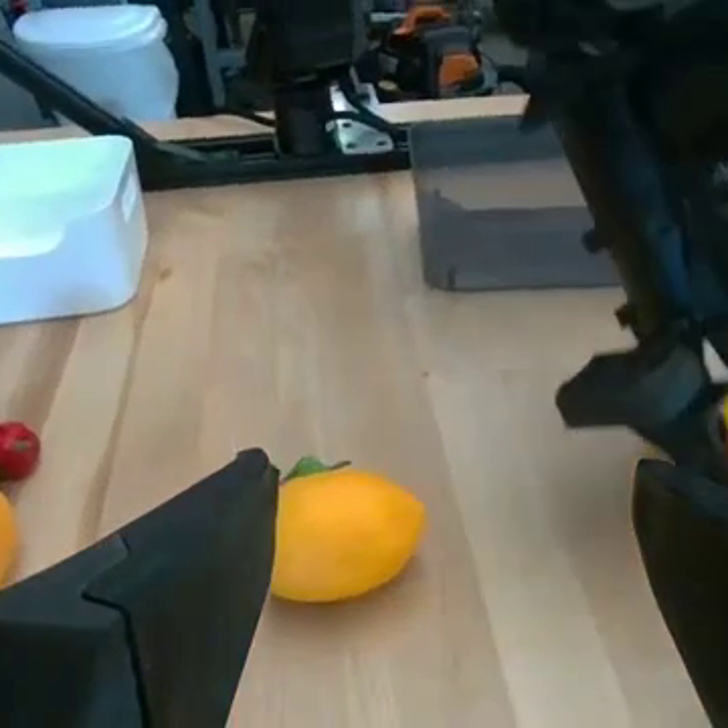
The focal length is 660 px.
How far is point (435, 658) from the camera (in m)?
0.285
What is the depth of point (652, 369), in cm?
26.4
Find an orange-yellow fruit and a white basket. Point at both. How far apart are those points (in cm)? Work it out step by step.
Orange-yellow fruit: pixel (348, 526), depth ≈ 27.9 cm
White basket: pixel (25, 221), depth ≈ 54.0 cm
Offset in the image plane ≈ 34.7 cm
Depth offset = 54.0 - 27.9 = 26.1 cm
Straight-line distance = sqrt(offset in the image plane^2 + depth offset^2) = sqrt(34.7^2 + 26.1^2) = 43.4 cm
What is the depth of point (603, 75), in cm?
26.9
